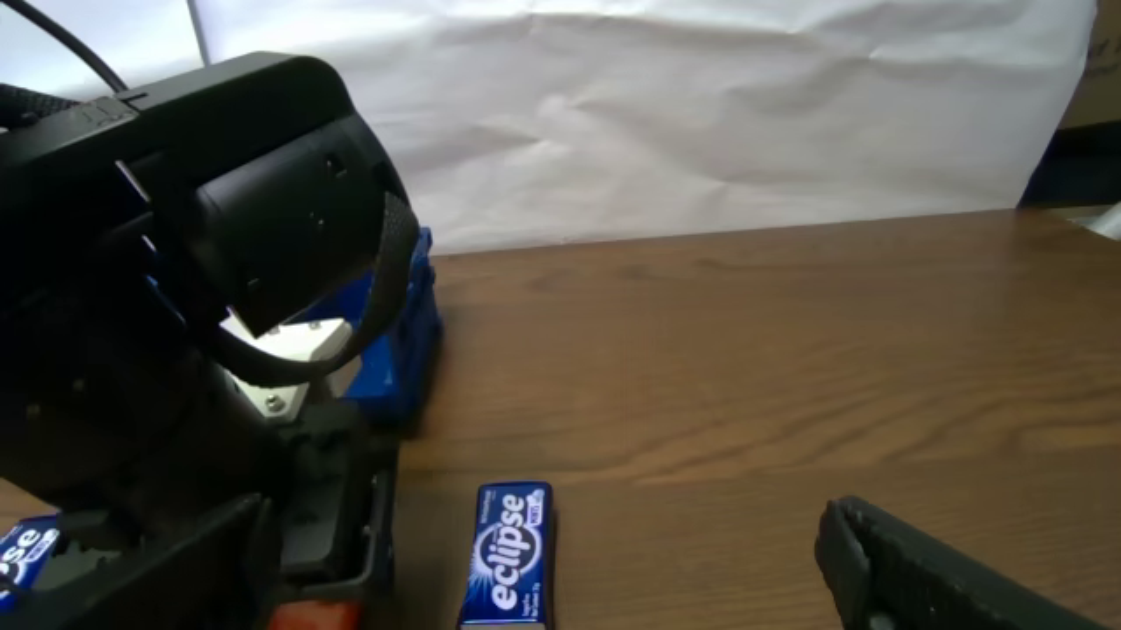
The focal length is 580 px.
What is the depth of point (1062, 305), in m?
0.452
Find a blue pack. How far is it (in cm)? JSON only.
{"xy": [508, 601], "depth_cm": 24.3}
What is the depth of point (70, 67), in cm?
51.1
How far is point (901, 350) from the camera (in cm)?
41.4
